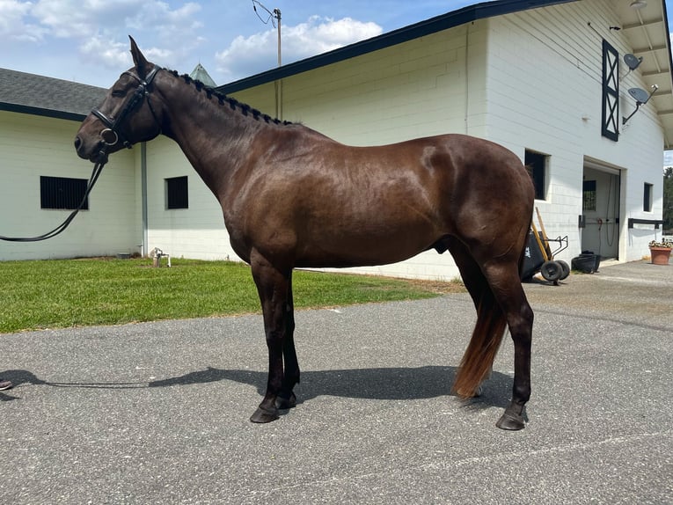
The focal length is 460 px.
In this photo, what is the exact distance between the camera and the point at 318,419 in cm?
291

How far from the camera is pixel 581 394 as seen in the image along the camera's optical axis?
334 centimetres

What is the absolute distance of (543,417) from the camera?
2.94 meters

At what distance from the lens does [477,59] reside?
29.6 ft

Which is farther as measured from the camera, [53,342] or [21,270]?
[21,270]

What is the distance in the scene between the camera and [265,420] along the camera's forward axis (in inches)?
112

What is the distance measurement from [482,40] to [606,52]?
6.90m

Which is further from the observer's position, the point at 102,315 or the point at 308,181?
the point at 102,315

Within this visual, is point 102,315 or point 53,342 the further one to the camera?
point 102,315

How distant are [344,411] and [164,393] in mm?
1334

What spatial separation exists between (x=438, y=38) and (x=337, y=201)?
797cm

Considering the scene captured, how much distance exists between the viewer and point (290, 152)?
10.1ft

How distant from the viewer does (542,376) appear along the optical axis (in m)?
3.79

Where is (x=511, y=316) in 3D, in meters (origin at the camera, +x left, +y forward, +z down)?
(-1.11, 2.89, 0.40)

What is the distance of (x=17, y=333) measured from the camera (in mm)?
4960

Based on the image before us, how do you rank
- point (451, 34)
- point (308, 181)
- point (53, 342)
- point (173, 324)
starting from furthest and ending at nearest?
1. point (451, 34)
2. point (173, 324)
3. point (53, 342)
4. point (308, 181)

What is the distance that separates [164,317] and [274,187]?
3725 millimetres

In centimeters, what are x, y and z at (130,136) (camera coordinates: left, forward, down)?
(146, 325, -82)

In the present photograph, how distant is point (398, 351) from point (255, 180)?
2381 mm

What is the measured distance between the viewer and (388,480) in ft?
7.12

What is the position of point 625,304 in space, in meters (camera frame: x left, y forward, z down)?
(-4.57, 7.25, 0.83)

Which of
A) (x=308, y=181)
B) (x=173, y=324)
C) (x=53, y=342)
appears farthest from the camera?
(x=173, y=324)

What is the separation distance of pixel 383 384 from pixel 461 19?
24.4 ft
